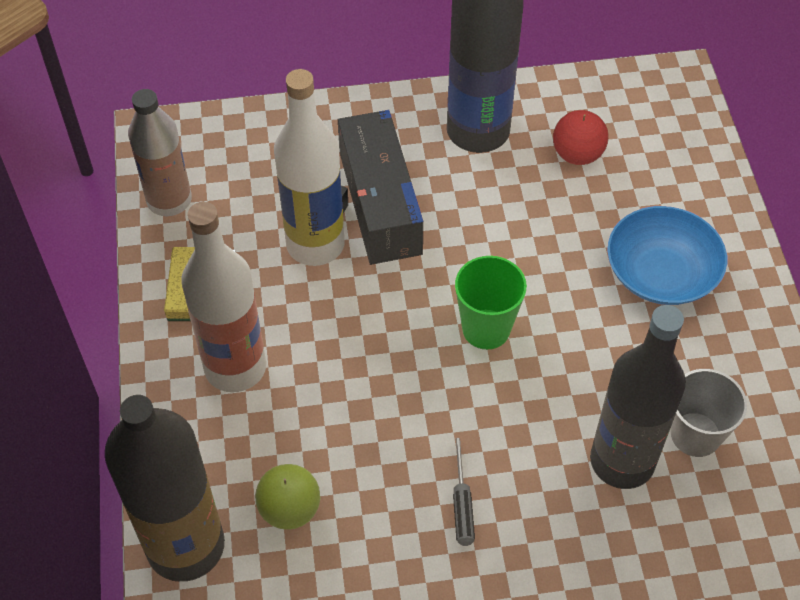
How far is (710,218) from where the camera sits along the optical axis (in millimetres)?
1664

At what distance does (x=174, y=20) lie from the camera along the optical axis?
298.6 cm

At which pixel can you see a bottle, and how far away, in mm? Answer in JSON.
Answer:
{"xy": [222, 306], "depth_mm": 1368}

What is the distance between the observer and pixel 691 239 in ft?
5.337

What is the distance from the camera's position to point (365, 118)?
1666mm

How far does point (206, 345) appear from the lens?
1.441 metres

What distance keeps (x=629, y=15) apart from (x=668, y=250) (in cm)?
150.3

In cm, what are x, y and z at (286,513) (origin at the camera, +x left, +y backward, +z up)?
(12.3, -137.6, -23.1)

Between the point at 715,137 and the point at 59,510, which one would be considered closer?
the point at 715,137

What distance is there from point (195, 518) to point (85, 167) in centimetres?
157.3

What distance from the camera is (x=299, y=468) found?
4.599 feet

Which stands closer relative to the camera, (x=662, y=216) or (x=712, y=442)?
(x=712, y=442)

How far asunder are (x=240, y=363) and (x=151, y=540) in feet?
0.827

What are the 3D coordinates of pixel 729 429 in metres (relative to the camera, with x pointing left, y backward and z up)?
(-0.363, -1.401, -0.143)

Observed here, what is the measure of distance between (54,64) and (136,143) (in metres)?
0.989

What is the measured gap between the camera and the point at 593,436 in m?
1.487

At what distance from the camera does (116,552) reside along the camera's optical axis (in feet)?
7.382
